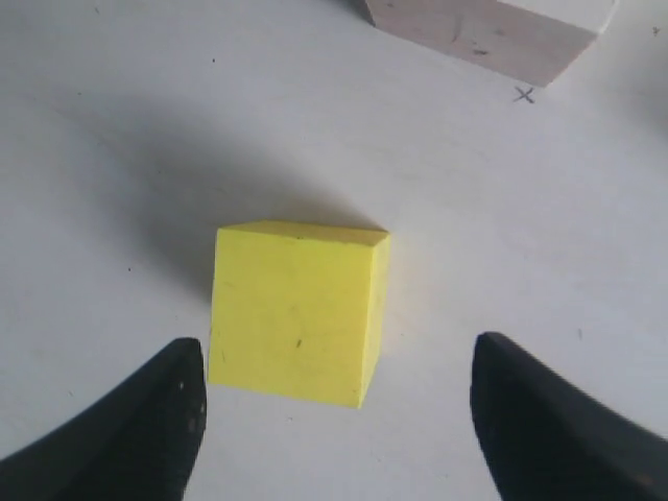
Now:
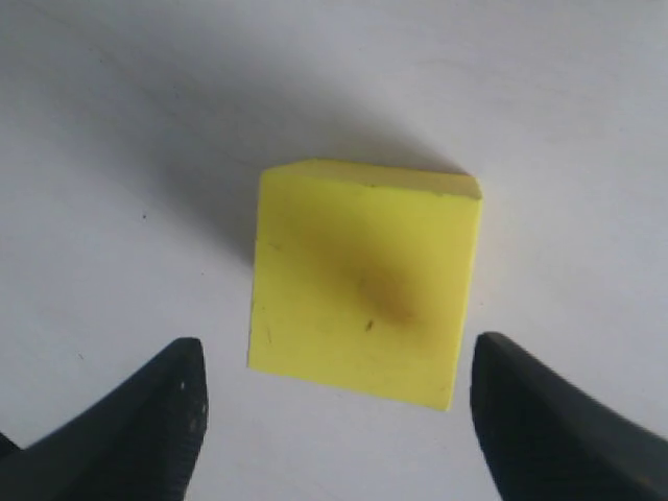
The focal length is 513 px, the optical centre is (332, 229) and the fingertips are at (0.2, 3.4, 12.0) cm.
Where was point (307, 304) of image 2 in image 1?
[252, 328]
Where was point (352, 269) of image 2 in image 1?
[285, 301]
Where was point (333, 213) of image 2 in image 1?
[271, 258]
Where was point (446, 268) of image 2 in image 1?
[352, 297]
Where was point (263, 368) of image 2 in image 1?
[219, 381]
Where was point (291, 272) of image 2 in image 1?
[240, 304]
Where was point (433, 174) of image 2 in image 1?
[355, 230]
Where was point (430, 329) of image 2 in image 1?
[343, 344]
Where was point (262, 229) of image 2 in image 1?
[218, 271]
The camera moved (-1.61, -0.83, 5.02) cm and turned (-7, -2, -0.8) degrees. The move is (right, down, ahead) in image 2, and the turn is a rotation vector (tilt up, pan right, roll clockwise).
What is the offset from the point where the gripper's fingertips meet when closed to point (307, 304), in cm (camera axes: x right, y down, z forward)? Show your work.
Match in image 1: (252, 328)
Lens distortion: small
Corrected for the turn = (252, 328) rotated by (7, 2, 0.8) degrees = (270, 263)
Parallax in y = 263 - 304 = -41 px
Pixels from centre = 263 - 229 = 34 px
Depth = (focal length * move down - pixels from centre * move ahead) / parallax = (513 * (-0.83) - 34 * 5.02) / (-41) = (-425.79 - 170.68) / (-41) = -596.47 / (-41) = 14.5 cm
Right of the camera = (x - centre x) * depth / focal length = (307 - 332) * 14.5 / 513 = -0.7 cm
Down from the camera = (y - centre y) * depth / focal length = (304 - 229) * 14.5 / 513 = 2.1 cm
From the fingertips = (right, down, depth) - fingertips = (-0.7, 2.1, 14.5) - (0.2, 3.4, 12.0) = (-0.9, -1.3, 2.5) cm
Between the fingers? no
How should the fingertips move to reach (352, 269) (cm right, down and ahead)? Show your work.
Match in image 1: (285, 301)
Lens distortion: small
Corrected for the turn = (285, 301) rotated by (7, 2, 0.8) degrees = (303, 237)
Parallax in x = 303 - 352 = -49 px
Pixels from centre = 303 - 332 = -29 px
Depth = (focal length * move right - pixels from centre * move ahead) / parallax = (513 * (-1.61) - (-29) * 5.02) / (-49) = (-825.93 - (-145.58)) / (-49) = -680.35 / (-49) = 13.9 cm
Right of the camera = (x - centre x) * depth / focal length = (352 - 332) * 13.9 / 513 = 0.5 cm
Down from the camera = (y - centre y) * depth / focal length = (269 - 229) * 13.9 / 513 = 1.1 cm
From the fingertips = (right, down, depth) - fingertips = (0.5, 1.1, 13.9) - (0.2, 3.4, 12.0) = (0.3, -2.3, 1.9) cm
Between the fingers? no
